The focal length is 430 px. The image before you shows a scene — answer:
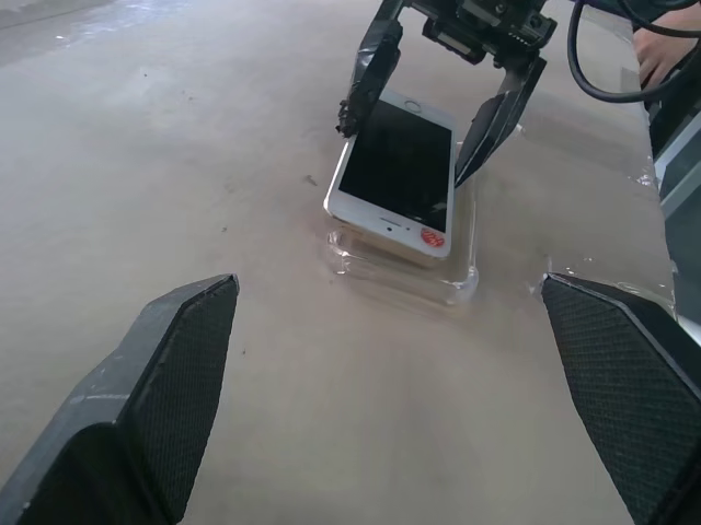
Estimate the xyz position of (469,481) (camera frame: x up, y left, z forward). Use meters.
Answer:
(-0.063, -0.034, 0.123)

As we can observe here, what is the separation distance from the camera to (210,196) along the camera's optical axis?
188 millimetres

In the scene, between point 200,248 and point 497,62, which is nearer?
point 200,248

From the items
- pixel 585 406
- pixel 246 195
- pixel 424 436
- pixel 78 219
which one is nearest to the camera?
pixel 585 406

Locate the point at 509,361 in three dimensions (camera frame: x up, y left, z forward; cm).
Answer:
(-3.6, -5.8, 15.6)

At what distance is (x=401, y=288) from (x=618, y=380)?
10.3 cm

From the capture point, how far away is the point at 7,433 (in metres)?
0.11

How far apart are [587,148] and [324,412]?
256 mm

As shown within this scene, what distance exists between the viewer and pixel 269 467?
116mm

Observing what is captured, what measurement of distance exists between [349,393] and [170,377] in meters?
0.08

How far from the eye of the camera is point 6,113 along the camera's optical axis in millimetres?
199

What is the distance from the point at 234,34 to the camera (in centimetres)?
29.5

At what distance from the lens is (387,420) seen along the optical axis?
5.23 inches

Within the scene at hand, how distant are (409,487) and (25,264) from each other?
0.480 feet

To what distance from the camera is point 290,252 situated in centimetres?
17.5

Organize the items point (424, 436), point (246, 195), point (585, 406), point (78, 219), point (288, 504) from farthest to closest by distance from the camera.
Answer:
point (246, 195) → point (78, 219) → point (424, 436) → point (288, 504) → point (585, 406)

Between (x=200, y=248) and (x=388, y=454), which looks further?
(x=200, y=248)

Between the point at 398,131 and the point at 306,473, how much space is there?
0.553 feet

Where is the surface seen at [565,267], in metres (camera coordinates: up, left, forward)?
(-0.002, -0.099, 0.198)

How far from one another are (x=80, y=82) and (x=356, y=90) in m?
0.15

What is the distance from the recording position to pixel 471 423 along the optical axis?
0.448 ft

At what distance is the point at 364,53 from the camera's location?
0.20 metres
